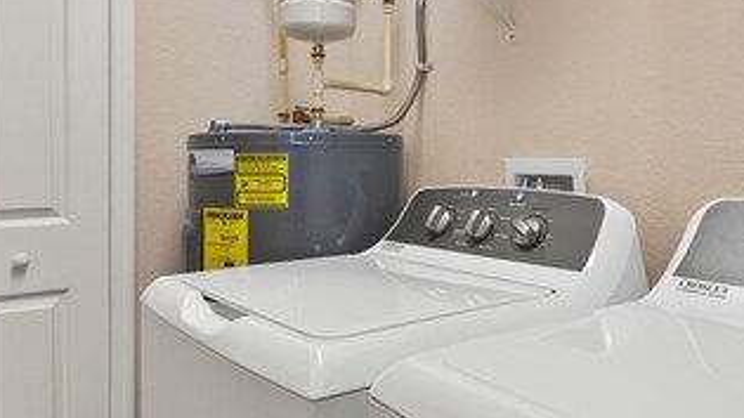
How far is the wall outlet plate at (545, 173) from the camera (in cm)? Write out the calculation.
Edges: (504, 171), (586, 175)
Real span ≈ 17.6 cm
Span in pixels = √((586 - 504)² + (175 - 171)²) = 82 px
Focal length ≈ 700 px
Depth = focal length · real span / span in pixels = 700 · 17.6 / 82 = 150.2 cm
